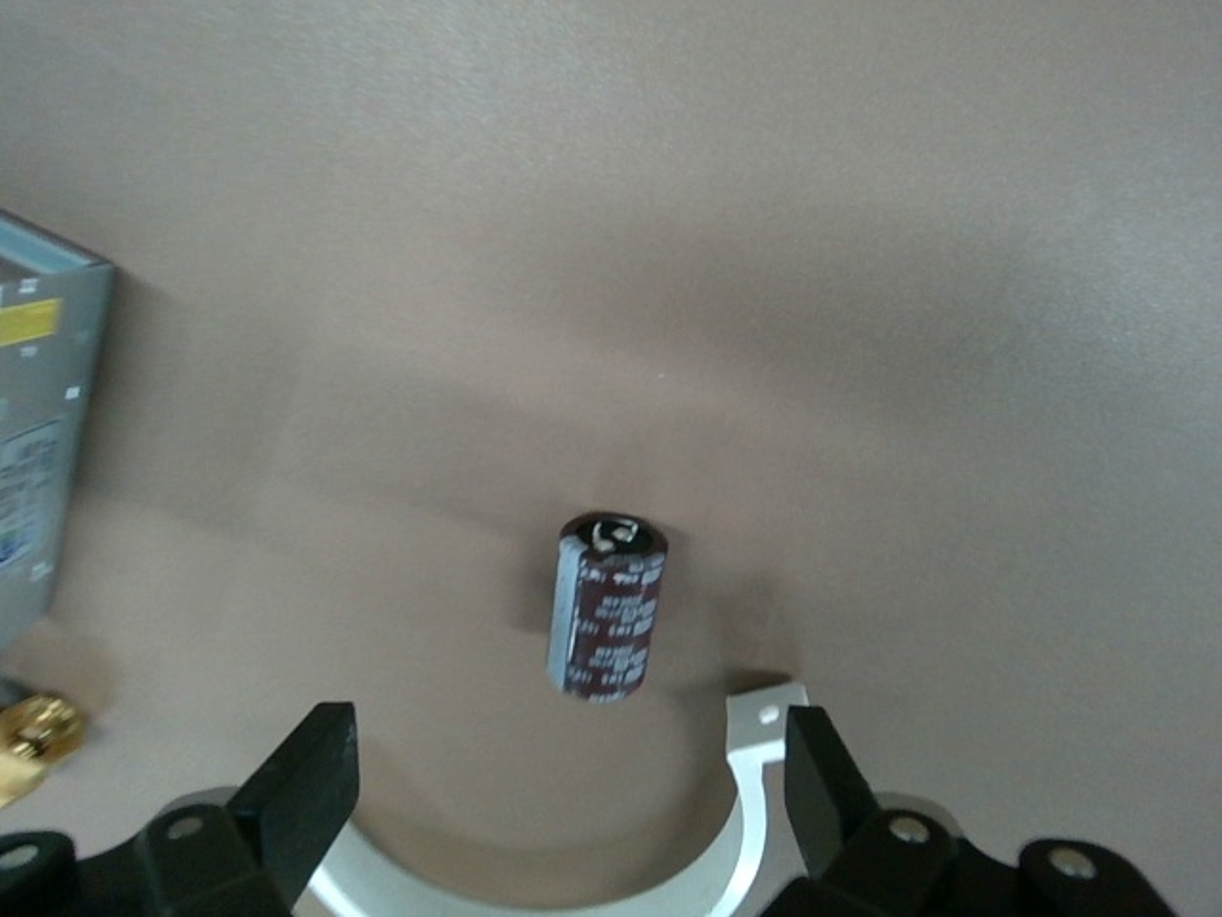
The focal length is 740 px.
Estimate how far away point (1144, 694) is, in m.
0.231
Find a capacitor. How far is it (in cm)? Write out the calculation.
Position in the image: (613, 554)
Edge pixels: (596, 702), (616, 514)
Span in the image = sqrt((616 - 596)**2 + (702 - 514)**2) = 189 px
Physical span ~ 5.3 cm
Distance from the camera = focal length * physical span / span in the image = 740 * 5.3 / 189 = 20.8 cm
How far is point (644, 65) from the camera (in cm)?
17.5
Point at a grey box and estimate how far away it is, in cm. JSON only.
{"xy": [58, 285], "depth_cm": 18.4}
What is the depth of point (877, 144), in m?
0.178
